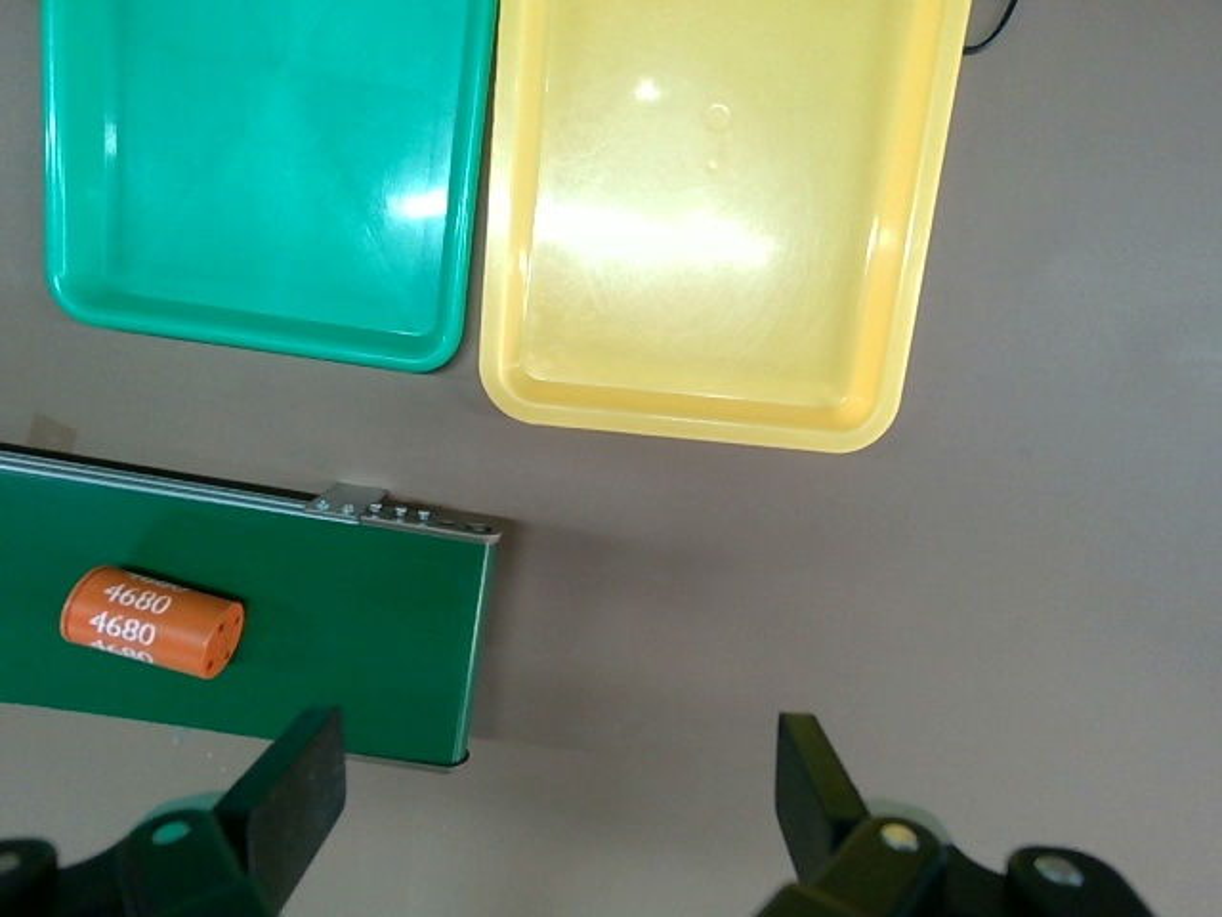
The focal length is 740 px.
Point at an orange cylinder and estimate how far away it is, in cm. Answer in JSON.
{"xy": [121, 612], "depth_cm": 41.4}
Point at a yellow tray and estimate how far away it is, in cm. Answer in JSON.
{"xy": [715, 180], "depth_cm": 45.9}
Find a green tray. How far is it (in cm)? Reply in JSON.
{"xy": [264, 161], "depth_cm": 45.3}
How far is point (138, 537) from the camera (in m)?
0.432
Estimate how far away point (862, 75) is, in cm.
44.8
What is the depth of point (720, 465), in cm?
49.7
